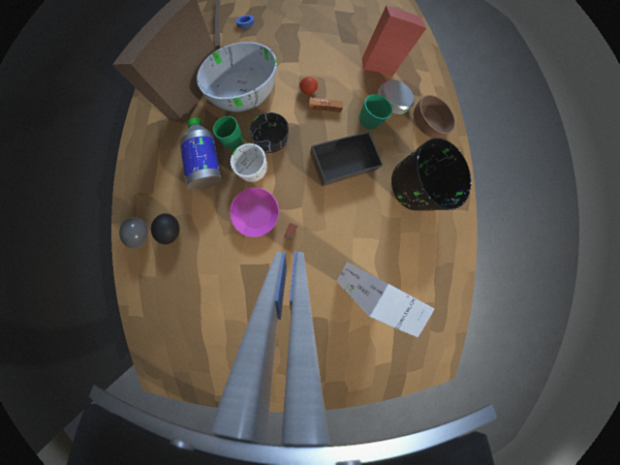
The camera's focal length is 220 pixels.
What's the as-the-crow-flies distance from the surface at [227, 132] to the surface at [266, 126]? around 8.2cm
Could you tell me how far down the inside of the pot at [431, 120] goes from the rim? around 4.1cm
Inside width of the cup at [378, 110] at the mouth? around 5.5cm
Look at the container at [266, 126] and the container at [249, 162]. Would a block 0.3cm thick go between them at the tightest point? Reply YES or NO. YES
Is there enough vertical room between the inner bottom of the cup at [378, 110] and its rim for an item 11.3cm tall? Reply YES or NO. NO
